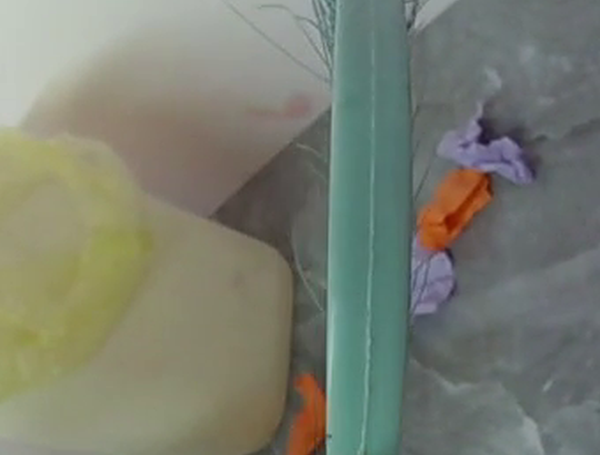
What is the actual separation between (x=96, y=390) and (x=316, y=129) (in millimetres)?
308

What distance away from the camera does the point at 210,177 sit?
2.479ft

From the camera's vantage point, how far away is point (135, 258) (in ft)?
1.636

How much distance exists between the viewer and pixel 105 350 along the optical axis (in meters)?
0.482

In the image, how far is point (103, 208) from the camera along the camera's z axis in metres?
0.497

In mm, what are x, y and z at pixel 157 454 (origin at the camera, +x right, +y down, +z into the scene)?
(-113, 174, 557)

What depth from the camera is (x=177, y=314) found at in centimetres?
52.2

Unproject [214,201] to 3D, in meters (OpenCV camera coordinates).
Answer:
(-0.091, -0.028, 0.794)

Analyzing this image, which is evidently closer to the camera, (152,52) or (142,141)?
(152,52)

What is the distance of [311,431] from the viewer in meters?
0.506

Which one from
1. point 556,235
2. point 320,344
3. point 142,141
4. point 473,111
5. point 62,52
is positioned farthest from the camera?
point 142,141

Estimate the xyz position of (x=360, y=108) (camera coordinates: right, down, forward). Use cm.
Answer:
(0.7, -1.4, 8.8)

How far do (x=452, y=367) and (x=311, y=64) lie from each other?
0.980ft

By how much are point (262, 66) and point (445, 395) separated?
325 mm

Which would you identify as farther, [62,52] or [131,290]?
[62,52]

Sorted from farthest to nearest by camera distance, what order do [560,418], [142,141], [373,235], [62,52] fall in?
1. [142,141]
2. [62,52]
3. [560,418]
4. [373,235]

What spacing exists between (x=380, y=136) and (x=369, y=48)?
0.46 inches

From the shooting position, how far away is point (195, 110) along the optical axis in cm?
66.4

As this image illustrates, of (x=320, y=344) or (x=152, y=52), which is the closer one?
(x=320, y=344)

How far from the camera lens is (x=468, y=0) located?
0.525 m

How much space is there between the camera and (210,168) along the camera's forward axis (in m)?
0.742

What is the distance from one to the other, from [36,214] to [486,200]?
0.955 feet

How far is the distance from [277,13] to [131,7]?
0.115m
